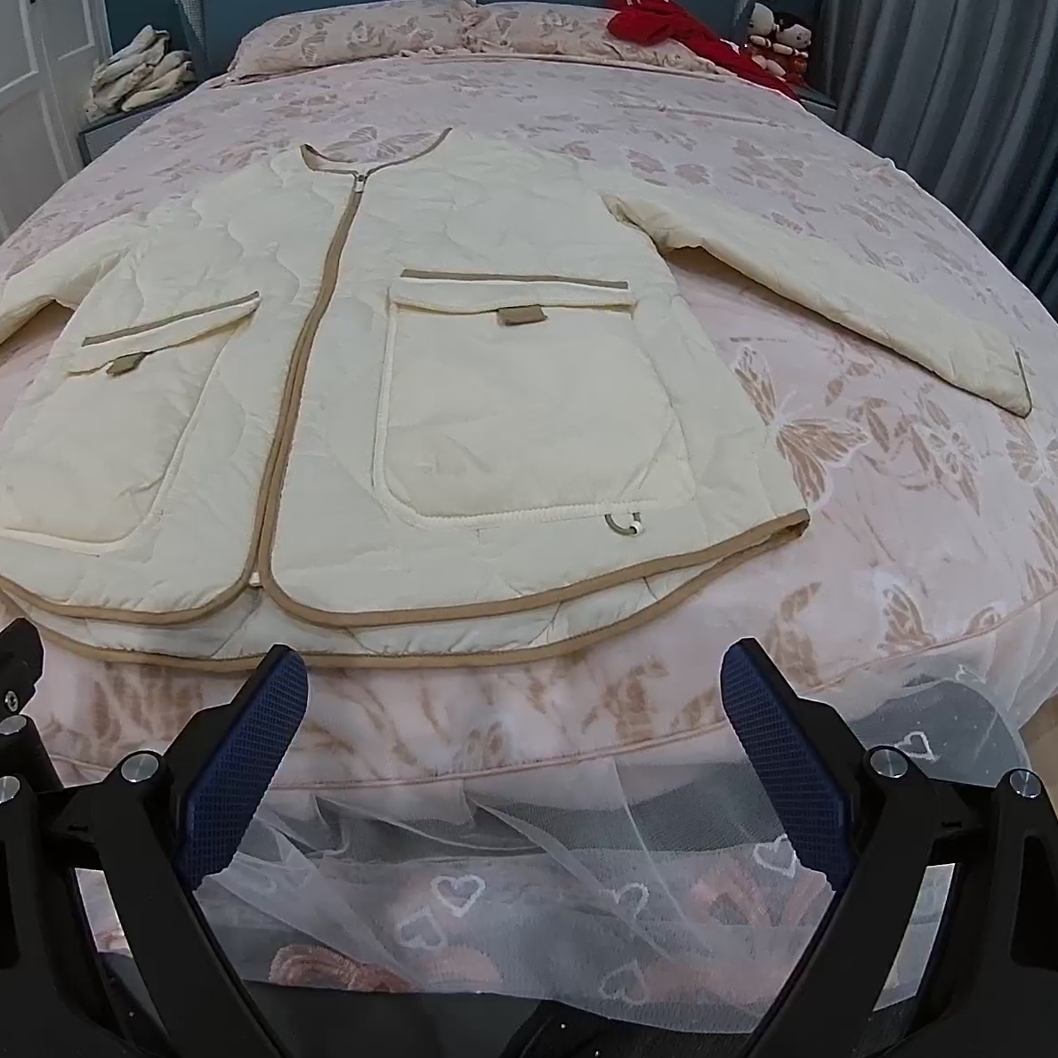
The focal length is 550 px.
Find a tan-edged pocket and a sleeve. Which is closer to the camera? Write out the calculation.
Tan-edged pocket: pixel (524, 403), depth ≈ 28.2 cm
Sleeve: pixel (806, 271), depth ≈ 41.7 cm
Compare the depths: 28.2 < 41.7
Closer to the camera: tan-edged pocket
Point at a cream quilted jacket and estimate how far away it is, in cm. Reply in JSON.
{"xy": [421, 407], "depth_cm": 27.9}
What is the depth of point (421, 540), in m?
0.237
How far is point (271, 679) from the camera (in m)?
0.097
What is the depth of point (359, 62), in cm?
105.3
